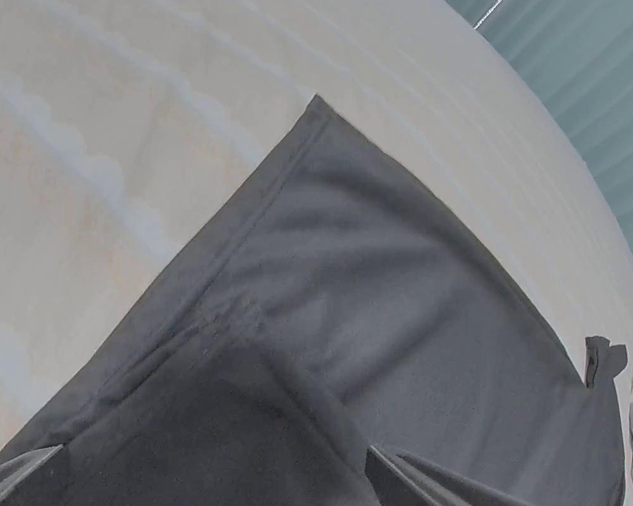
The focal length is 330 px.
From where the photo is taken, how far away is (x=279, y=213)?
0.162 m

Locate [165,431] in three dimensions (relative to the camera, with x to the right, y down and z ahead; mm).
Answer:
(-49, 62, 93)

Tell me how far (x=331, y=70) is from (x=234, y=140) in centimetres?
14.6

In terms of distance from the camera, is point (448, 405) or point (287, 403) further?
point (448, 405)

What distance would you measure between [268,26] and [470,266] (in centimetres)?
25.2

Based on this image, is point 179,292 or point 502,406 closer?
point 179,292

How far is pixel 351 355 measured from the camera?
15.0 centimetres

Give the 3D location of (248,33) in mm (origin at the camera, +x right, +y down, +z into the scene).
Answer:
(-44, -179, 238)

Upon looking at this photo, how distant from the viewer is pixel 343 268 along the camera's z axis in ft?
0.556

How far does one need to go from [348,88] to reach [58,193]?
0.767 ft

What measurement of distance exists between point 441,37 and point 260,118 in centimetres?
59.3

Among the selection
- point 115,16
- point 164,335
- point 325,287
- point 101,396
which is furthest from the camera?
point 115,16

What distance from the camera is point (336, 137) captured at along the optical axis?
21.0 centimetres

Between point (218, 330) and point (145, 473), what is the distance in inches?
2.36

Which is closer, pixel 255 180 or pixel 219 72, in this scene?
pixel 255 180

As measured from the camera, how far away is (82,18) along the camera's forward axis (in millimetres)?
162

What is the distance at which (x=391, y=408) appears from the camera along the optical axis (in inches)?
5.96

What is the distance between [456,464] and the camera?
6.40 inches

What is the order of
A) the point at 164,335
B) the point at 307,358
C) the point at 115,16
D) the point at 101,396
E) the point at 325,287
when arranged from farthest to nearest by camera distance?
the point at 115,16 > the point at 325,287 > the point at 307,358 > the point at 164,335 > the point at 101,396

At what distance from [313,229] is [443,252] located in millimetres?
106

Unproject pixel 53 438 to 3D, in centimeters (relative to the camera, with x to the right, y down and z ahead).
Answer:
(-8.3, 6.1, 7.3)

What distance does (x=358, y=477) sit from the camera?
0.127 m

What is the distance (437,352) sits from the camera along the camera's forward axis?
184 mm
